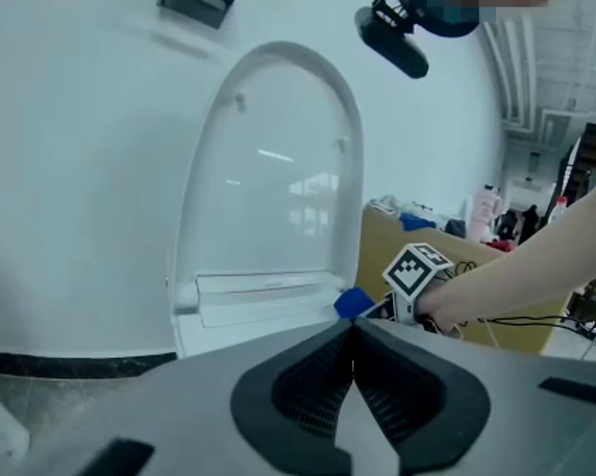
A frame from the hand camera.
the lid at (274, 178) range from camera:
16.3 inches
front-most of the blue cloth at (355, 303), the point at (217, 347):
The point at (217, 347)
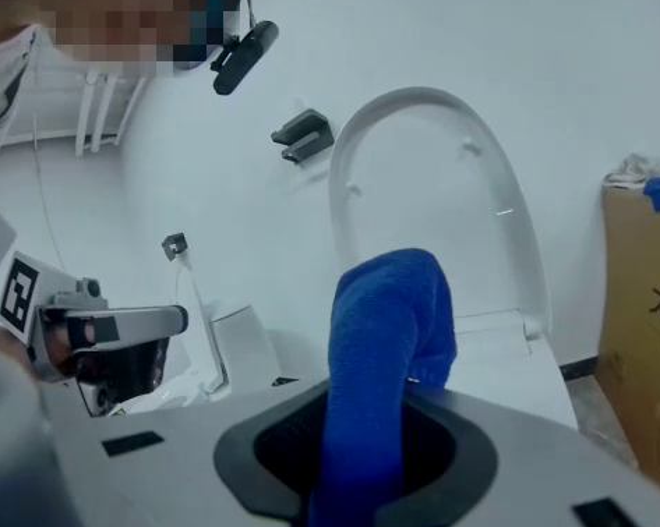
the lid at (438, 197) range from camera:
14.2 inches
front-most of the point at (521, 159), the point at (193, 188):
The point at (521, 159)
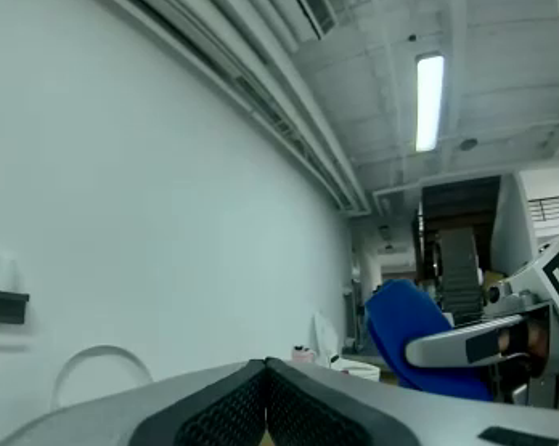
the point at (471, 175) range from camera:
113.1 inches
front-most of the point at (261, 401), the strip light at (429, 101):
The point at (261, 401)
